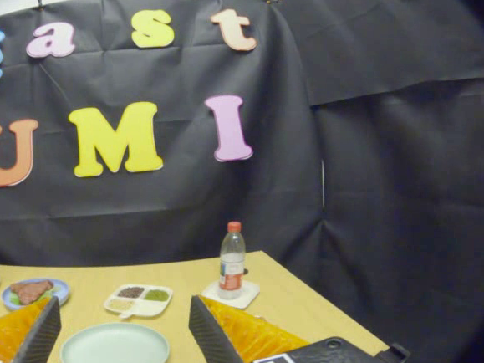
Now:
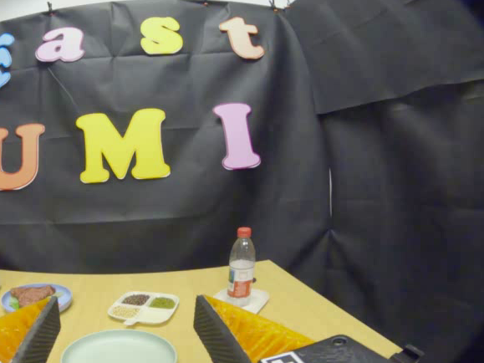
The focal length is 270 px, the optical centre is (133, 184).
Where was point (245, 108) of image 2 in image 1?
[237, 100]
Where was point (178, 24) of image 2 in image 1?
[169, 17]
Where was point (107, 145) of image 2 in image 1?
[100, 139]
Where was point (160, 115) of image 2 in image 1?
[152, 108]
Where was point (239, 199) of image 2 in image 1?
[231, 190]
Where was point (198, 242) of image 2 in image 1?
[191, 234]
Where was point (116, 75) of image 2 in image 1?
[108, 69]
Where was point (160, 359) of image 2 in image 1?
[153, 351]
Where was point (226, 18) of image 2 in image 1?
[217, 10]
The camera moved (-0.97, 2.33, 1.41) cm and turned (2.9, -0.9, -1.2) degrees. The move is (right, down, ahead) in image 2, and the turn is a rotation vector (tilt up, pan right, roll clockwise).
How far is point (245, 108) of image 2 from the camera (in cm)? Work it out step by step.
Same point in image 1: (237, 100)
Lens distortion: too large to triangulate
Depth ≈ 103.6 cm
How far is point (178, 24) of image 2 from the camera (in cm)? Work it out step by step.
Same point in image 1: (169, 17)
Lens distortion: too large to triangulate
Depth ≈ 104.7 cm
